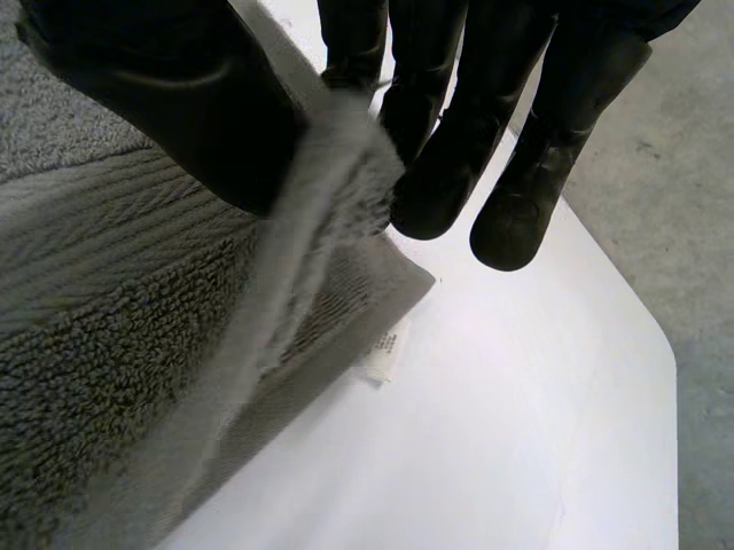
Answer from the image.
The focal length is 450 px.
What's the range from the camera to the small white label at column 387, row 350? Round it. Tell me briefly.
I'd say 0.24 m.
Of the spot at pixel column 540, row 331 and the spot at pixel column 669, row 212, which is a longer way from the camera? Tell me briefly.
The farther one is the spot at pixel column 669, row 212.
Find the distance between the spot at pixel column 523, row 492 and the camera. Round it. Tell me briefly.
Depth: 0.26 m.
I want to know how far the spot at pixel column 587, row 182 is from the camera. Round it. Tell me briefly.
That's 0.56 m.
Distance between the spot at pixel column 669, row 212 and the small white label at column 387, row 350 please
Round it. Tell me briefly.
Roughly 0.47 m in a straight line.
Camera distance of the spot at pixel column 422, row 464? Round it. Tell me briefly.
0.22 m from the camera.
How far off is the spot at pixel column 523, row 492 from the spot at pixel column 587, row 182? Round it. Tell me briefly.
Around 0.43 m.
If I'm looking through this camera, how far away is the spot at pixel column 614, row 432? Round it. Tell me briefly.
It's about 0.36 m away.
